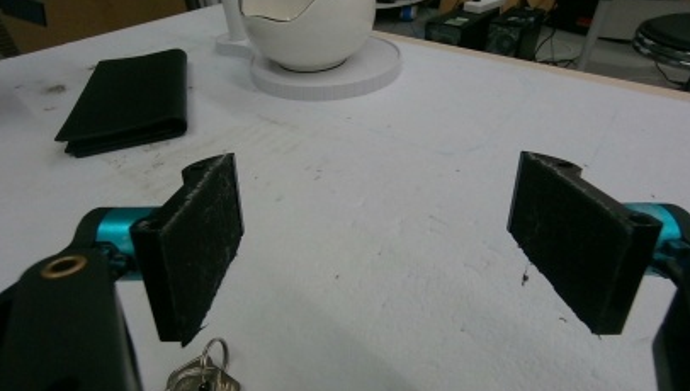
Input: whether the point at column 412, row 262 is farther from the viewer than the point at column 148, row 150
True or false?
Output: False.
Input: does the point at column 240, row 36 exceed 30 cm in distance from the camera
True or false?
Output: True.
Input: Depth-wise, which is further back, the point at column 524, row 39 or the point at column 291, row 169?
Output: The point at column 524, row 39.
Input: Work out how far the point at column 67, row 186 is from the camera's viewpoint.
Output: 26.7 cm.
Input: What distance separates the point at column 578, row 68 from the camera?
Output: 159.3 cm.
Input: What's the 3D distance the point at column 148, row 150 to the point at column 240, row 36?
Output: 23.9 cm.
Input: How far apart, point to point, are the point at column 291, row 169 and the point at column 67, row 186?
Output: 16.4 cm.
